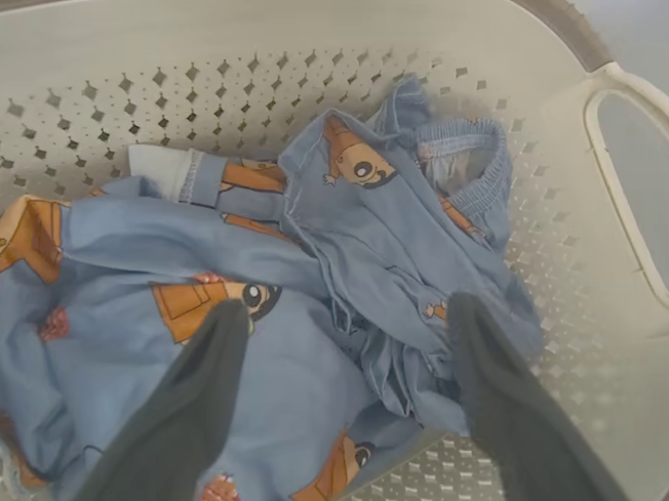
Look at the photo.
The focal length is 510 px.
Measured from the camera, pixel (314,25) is 18.5cm away.
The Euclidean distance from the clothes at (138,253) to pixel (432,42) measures 14.6cm.
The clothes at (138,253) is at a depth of 18.9cm.
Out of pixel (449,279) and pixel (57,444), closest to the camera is pixel (57,444).
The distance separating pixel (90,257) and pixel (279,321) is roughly 7.3cm.
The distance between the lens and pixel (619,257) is 20.3cm.
